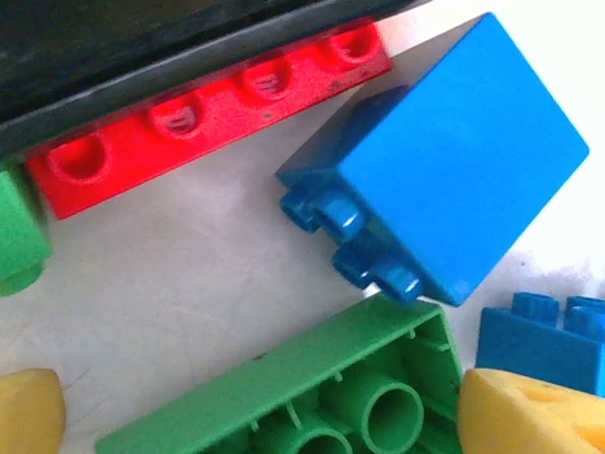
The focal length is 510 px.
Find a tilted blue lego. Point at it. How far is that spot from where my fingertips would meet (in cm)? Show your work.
Where the fingertips would meet: pixel (260, 398), depth ≈ 9.3 cm
Tilted blue lego: pixel (445, 172), depth ≈ 8.1 cm
Ahead = object depth − fingertip depth = 8.1 − 9.3 = -1.2 cm
Right of the fingertips ≈ 2.9 cm
Down from the fingertips ≈ -4.0 cm
Total distance = √(ahead² + right² + down²) = √((-1.2)² + 2.9² + (-4.0)²) = 5.1 cm
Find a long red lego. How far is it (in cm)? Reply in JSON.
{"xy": [212, 120], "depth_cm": 8.1}
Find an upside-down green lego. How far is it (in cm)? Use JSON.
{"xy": [290, 437], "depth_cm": 8.7}
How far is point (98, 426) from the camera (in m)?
0.098
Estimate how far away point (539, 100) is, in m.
0.085
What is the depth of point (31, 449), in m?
0.082
